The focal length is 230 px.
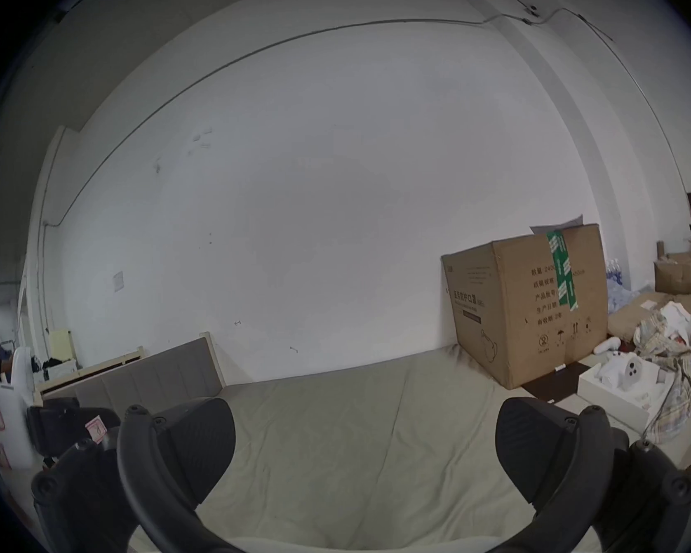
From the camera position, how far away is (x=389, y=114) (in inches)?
48.69

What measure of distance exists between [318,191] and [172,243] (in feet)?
3.800

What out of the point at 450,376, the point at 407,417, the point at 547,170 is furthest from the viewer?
the point at 547,170

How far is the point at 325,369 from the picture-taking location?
1.278 metres

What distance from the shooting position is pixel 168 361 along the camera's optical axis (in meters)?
0.960

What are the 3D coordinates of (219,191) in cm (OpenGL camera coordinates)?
(-84.9, 57.3, -138.2)

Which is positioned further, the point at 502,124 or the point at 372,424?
the point at 502,124

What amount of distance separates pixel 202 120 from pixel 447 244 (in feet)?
6.869

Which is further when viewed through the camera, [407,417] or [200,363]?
[200,363]

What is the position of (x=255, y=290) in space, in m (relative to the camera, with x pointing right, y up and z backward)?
(-0.538, -0.078, -1.336)

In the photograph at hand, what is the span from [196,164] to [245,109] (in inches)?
21.43

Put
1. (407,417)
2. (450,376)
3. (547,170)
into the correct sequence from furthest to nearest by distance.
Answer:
(547,170), (450,376), (407,417)

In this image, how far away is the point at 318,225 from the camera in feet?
4.227

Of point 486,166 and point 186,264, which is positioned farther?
point 186,264

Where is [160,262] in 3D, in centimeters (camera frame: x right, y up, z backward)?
(-141.9, 13.2, -144.9)

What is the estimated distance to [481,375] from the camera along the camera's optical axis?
73.1cm

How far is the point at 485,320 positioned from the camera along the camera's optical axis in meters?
0.747

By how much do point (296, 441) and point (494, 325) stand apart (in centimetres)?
76.6

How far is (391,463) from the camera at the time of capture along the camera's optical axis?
0.446 m

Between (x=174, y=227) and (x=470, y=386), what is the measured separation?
202.4cm

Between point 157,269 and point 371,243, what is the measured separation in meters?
1.615

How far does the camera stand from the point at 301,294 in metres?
1.298

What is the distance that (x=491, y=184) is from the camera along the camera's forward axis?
45.55 inches
